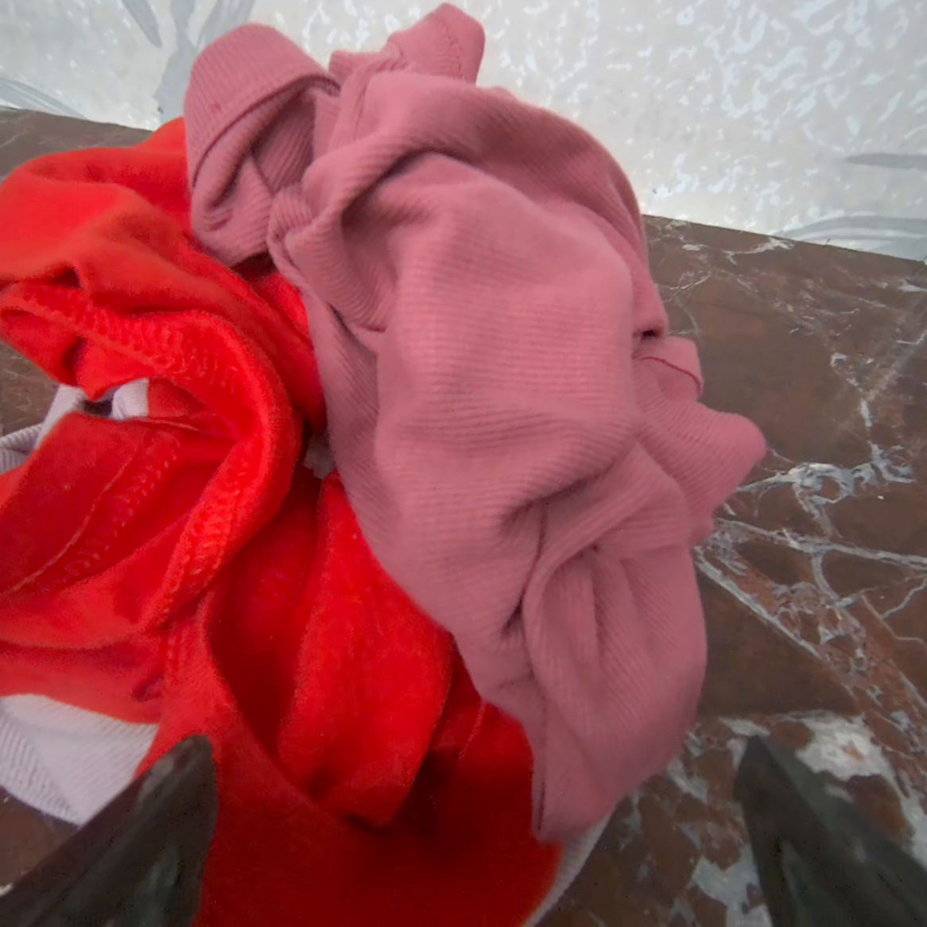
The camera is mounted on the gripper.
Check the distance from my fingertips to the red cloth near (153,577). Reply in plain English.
The gap between the jaw tips and the red cloth near (153,577) is about 3 in.

